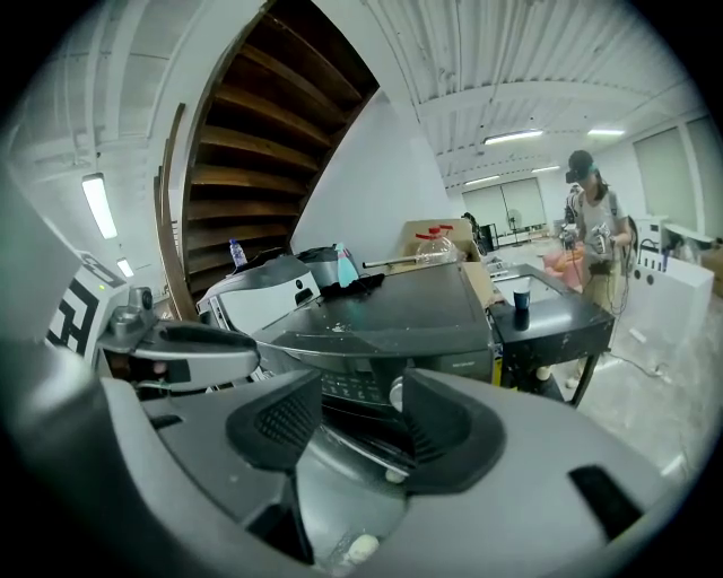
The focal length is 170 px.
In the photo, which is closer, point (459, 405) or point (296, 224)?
point (459, 405)

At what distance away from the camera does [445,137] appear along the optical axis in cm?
234.2

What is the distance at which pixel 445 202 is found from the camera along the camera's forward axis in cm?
183.5

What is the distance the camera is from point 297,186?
1570 mm

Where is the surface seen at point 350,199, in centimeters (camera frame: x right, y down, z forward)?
(-10.0, -86.7, 161.1)

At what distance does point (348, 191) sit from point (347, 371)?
1.727m

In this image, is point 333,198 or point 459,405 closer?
point 459,405

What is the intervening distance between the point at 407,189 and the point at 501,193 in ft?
19.402

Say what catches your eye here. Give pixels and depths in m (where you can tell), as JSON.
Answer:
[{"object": "person", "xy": [589, 225]}, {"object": "dial", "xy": [395, 393], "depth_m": 0.202}]

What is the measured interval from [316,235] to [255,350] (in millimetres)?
1888

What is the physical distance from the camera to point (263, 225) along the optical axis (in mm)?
1661

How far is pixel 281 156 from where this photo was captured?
44.51 inches

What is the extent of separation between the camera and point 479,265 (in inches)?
29.22

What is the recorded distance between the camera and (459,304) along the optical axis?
0.286 meters

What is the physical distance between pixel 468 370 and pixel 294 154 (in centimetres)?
181.3

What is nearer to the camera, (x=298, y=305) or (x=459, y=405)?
(x=459, y=405)

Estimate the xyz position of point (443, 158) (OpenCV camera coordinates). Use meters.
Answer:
(1.946, -2.987, 3.250)

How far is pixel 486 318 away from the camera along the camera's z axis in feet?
0.694
